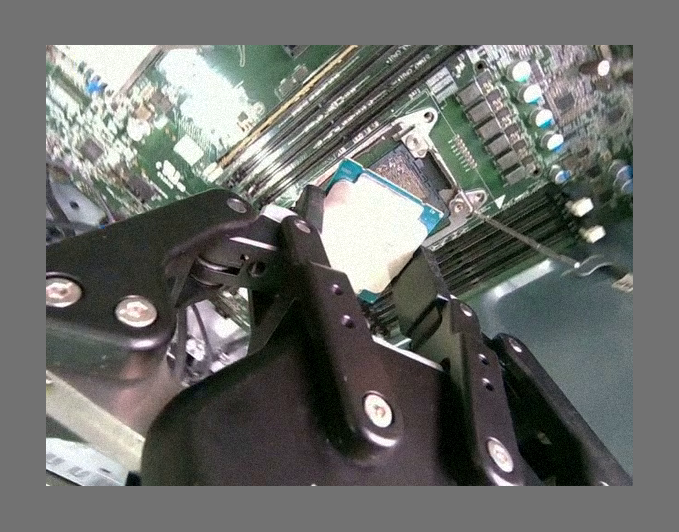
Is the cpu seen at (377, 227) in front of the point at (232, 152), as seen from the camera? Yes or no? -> Yes.
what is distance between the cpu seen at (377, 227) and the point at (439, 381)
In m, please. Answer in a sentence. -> They're about 0.070 metres apart.
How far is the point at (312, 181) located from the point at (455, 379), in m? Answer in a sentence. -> My estimate is 0.150 metres.
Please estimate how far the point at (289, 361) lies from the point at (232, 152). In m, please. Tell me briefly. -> About 0.161 metres apart.
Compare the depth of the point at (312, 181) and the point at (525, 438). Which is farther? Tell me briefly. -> The point at (312, 181), by depth.
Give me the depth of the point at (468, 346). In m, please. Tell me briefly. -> Around 0.095 metres.
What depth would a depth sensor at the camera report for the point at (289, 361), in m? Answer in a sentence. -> The depth is 0.071 metres.
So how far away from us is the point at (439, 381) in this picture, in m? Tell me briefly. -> Close to 0.088 metres.
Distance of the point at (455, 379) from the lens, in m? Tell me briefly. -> Somewhere near 0.086 metres.
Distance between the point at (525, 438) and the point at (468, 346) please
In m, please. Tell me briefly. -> Roughly 0.029 metres.
